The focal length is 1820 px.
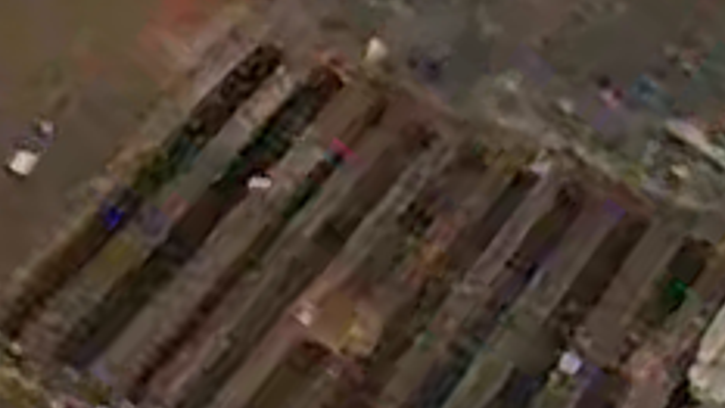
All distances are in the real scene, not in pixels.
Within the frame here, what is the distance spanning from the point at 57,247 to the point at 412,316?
0.389 metres

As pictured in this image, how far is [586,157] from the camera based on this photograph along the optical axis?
2.133 meters

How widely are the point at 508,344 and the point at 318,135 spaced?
0.366 m

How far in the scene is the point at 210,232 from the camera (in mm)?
2021

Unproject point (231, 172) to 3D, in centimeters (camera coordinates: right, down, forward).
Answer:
(-14.6, -3.5, 208.1)

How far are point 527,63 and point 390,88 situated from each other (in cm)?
18.1

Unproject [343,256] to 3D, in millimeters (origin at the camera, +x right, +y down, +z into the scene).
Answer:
(-20, 58, 2003)

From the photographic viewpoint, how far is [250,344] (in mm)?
1904

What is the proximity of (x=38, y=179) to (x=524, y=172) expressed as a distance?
0.548 metres

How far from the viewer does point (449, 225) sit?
2.070 meters

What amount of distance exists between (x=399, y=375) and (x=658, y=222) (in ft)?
1.233

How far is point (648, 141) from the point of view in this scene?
2.142 meters

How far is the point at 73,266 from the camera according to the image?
1992 mm

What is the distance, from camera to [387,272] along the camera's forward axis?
6.555ft

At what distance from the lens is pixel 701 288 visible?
6.520 ft

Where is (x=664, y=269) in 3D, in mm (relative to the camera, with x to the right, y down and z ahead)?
(337, 73, 2014)

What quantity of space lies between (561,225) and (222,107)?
42.4 cm

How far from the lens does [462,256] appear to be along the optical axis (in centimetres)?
203.4
